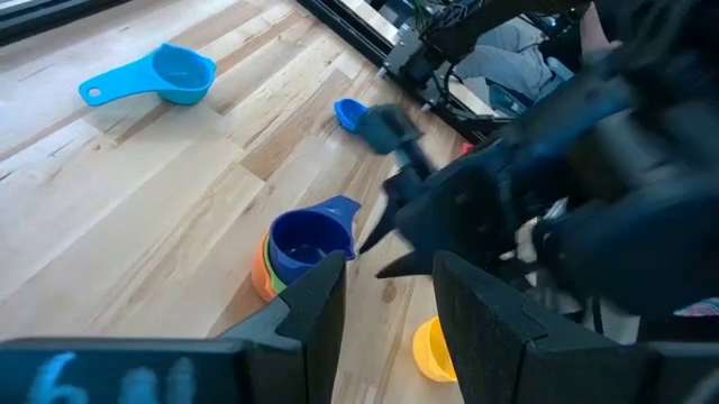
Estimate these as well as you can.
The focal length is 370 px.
A sideways reach starts at the light blue cup at (173,72) and ends at the orange plastic cup at (430,351). Which image direction is that, right or left?
=> right
If the camera image were flipped horizontally, on which side of the orange plastic cup at (430,351) would the light blue cup at (173,72) appear, left or right?
=> right
